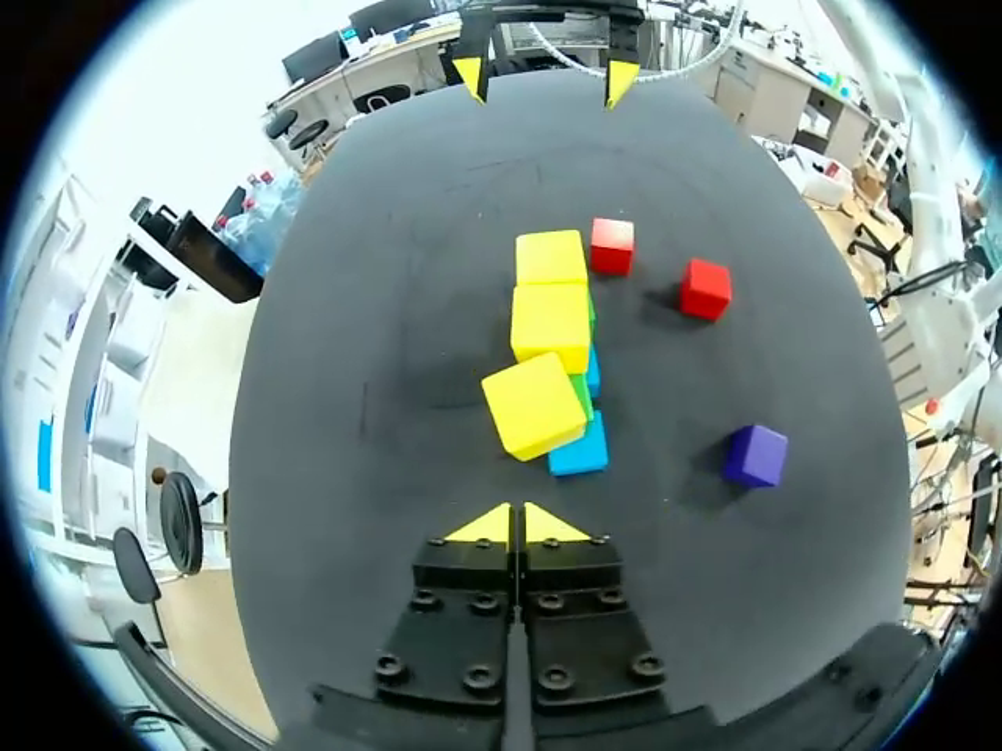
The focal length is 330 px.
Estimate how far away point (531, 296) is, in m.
0.135
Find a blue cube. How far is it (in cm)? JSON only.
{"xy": [586, 454], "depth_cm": 16.7}
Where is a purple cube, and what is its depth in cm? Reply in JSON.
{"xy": [756, 457], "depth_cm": 14.9}
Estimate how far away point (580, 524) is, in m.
0.182
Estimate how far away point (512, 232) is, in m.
0.265
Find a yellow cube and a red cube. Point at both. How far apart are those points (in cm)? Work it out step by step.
Yellow cube: pixel (534, 406), depth ≈ 11.9 cm
Red cube: pixel (611, 233), depth ≈ 21.4 cm
Difference in the image plane ≈ 13.1 cm
Depth difference = 21.4 − 11.9 = 9.5 cm
Total distance = √(difference in the image plane² + depth difference²) = √(13.1² + 9.5²) = 16.2 cm
